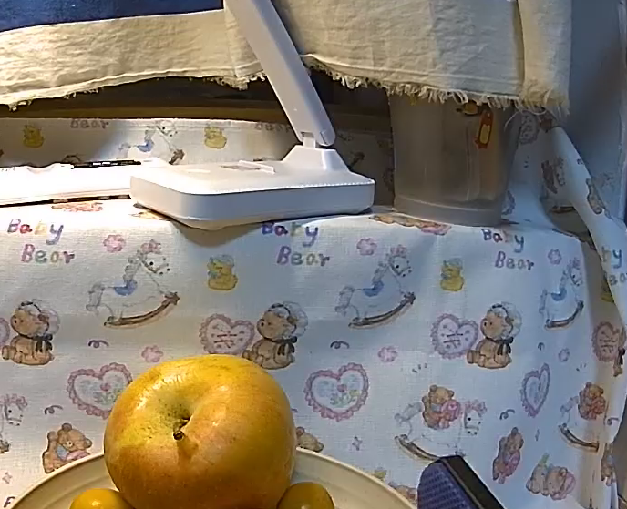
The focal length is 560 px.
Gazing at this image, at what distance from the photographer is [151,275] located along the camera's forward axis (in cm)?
27.4

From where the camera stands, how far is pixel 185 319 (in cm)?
28.4

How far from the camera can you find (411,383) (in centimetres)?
31.1

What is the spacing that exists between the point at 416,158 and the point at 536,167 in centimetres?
10.7

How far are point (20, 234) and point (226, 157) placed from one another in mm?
166

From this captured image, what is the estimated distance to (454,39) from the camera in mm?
255

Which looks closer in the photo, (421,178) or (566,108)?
(566,108)

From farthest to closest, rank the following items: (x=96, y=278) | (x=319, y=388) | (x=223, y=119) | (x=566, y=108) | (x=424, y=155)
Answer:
1. (x=223, y=119)
2. (x=424, y=155)
3. (x=319, y=388)
4. (x=96, y=278)
5. (x=566, y=108)

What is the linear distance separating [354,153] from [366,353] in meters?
0.144

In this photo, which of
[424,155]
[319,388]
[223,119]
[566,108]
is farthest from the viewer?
[223,119]

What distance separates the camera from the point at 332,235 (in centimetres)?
29.7

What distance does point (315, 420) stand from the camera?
12.16 inches

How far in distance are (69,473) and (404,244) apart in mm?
213

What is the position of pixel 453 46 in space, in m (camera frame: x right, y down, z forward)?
(0.072, -0.101, 0.256)

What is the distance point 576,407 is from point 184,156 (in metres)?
0.320

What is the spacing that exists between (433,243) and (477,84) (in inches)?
3.69

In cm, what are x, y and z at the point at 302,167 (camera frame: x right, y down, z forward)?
(-0.6, -5.4, 34.5)

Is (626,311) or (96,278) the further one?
(626,311)

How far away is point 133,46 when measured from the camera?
342mm

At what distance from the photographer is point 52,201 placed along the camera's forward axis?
310mm

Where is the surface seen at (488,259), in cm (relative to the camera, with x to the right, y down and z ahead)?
(10.5, 0.1, 32.1)

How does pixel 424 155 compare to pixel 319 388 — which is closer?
pixel 319 388

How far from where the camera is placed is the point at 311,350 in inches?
11.99
